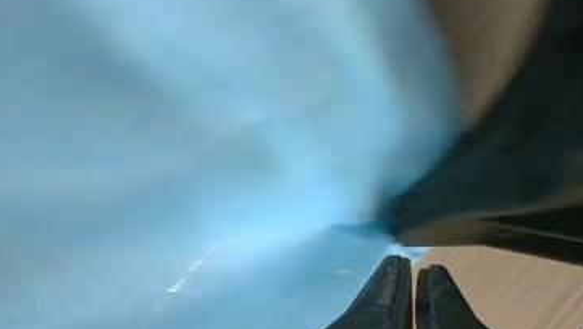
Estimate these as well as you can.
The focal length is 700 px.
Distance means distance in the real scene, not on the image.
> Find the distance between pixel 285,239 and pixel 270,128.
0.037 m
> Tell me which of pixel 270,128 and pixel 462,131 is more distant from the lens.
Pixel 462,131
> How far into the scene is pixel 289,171, counting from the camera?
0.208 m
